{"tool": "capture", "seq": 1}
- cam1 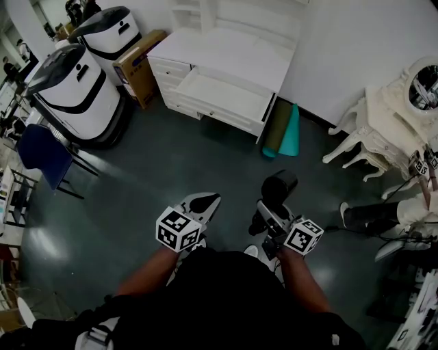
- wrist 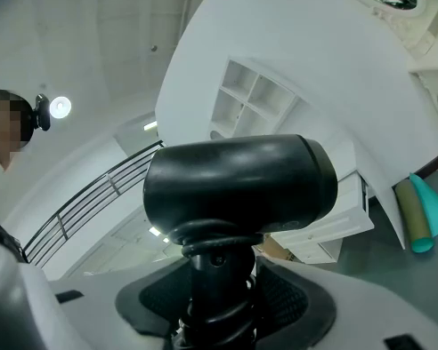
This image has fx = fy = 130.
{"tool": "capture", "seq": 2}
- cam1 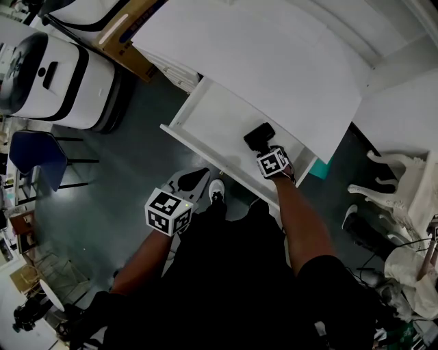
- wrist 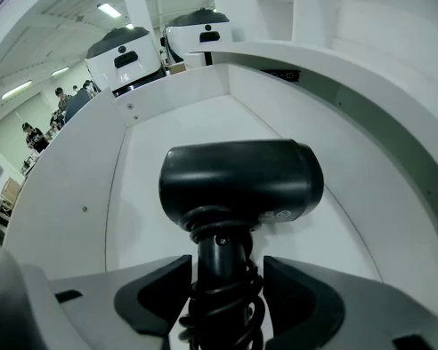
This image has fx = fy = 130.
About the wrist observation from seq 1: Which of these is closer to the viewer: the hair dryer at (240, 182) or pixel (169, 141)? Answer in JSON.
{"estimate": "hair dryer at (240, 182)"}
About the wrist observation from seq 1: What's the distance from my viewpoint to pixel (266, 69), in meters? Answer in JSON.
{"estimate_m": 0.95}
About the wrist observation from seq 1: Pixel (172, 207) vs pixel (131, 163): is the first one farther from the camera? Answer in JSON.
{"estimate": false}
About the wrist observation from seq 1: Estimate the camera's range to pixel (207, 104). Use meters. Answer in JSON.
{"estimate_m": 1.72}
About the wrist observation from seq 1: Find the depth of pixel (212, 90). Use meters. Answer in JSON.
{"estimate_m": 1.53}
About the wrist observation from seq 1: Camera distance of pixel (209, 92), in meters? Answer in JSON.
{"estimate_m": 1.58}
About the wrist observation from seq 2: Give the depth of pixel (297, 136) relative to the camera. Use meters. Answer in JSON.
{"estimate_m": 0.16}
